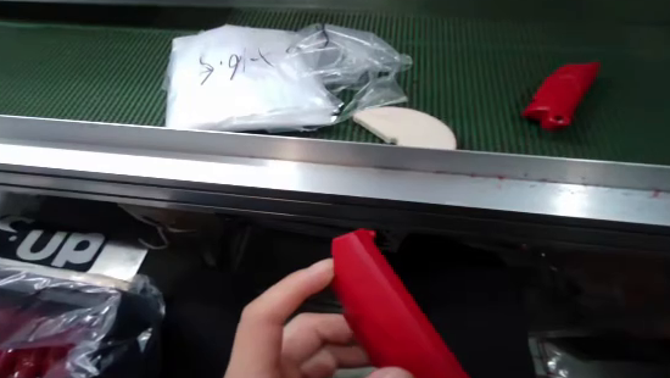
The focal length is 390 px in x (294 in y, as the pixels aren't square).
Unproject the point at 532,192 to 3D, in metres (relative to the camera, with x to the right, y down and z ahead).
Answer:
(0.151, 0.003, 0.322)

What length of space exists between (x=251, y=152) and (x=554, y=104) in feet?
0.875

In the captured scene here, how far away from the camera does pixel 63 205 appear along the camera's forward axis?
551 mm

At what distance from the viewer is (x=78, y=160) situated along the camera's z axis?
325 mm

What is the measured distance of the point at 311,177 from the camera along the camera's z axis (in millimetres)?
318

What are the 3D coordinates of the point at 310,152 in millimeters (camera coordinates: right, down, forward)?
(-22, -40, 326)

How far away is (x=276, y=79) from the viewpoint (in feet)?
1.154

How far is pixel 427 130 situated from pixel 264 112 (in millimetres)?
144

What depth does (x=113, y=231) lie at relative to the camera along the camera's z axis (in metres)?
0.530

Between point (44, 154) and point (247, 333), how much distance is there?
30.9 cm

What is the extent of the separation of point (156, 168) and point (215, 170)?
51mm

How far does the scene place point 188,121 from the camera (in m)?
0.339

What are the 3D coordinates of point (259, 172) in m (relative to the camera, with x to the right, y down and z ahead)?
(-0.064, -0.019, 0.316)

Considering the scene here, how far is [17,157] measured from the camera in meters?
0.322

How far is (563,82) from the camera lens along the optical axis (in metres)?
0.380

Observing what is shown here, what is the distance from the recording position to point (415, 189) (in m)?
0.321
